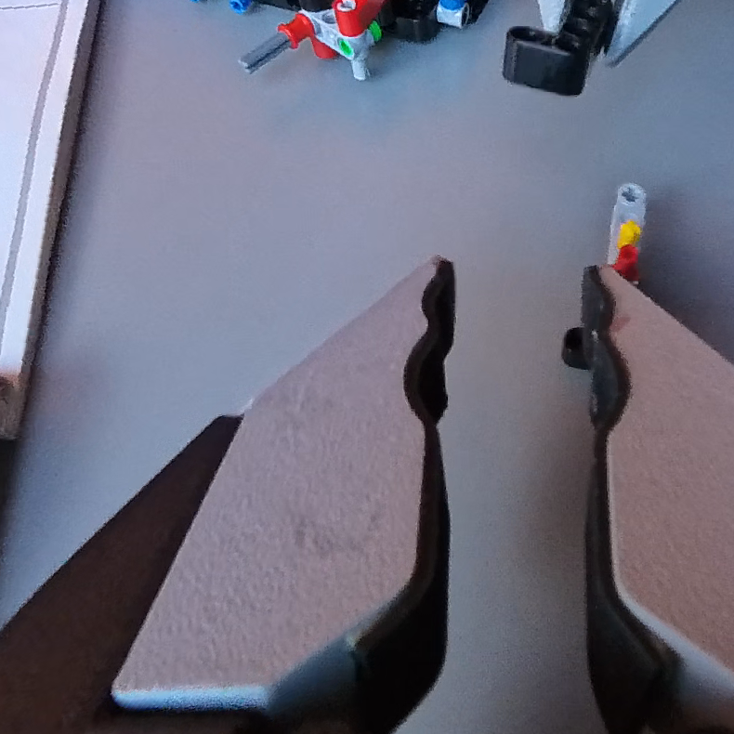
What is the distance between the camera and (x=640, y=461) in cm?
8.3

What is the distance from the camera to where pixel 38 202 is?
215mm

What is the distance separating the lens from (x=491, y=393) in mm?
178

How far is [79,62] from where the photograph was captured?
0.787 ft

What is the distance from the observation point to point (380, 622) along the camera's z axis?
0.072m

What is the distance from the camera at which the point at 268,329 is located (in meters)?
0.195

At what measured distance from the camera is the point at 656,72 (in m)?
0.214
